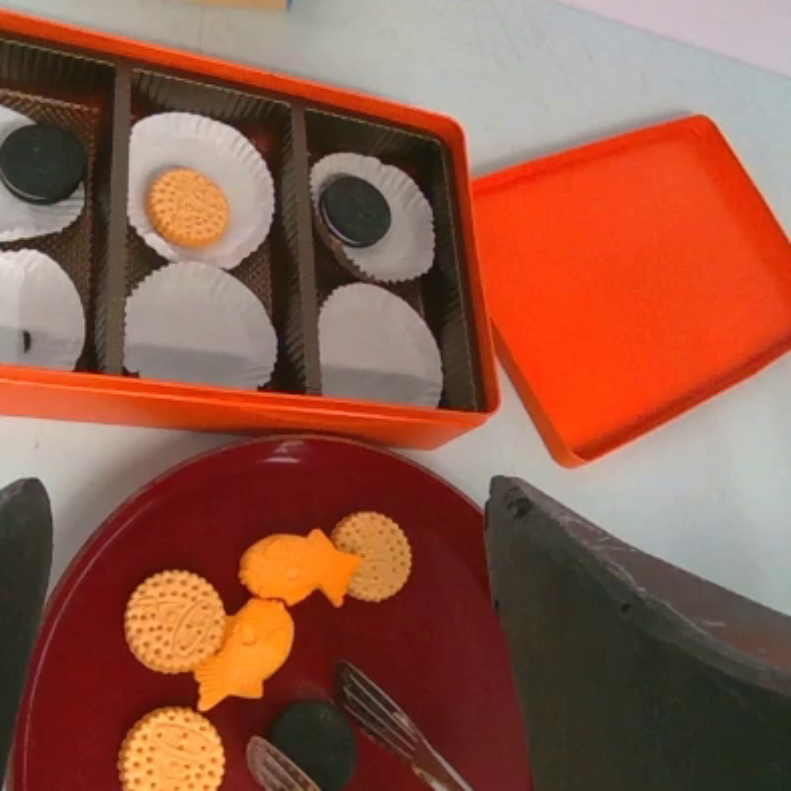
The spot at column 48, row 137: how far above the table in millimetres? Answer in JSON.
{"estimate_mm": 15}
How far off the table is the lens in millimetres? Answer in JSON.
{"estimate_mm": 428}
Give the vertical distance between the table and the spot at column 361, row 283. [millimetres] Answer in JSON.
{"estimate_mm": 21}
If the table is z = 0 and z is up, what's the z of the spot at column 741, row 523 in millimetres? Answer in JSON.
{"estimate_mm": 0}
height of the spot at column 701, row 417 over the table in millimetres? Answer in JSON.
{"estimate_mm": 0}
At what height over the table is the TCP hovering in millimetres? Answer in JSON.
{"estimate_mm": 292}
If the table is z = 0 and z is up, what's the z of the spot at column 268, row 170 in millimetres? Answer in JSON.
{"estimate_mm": 17}
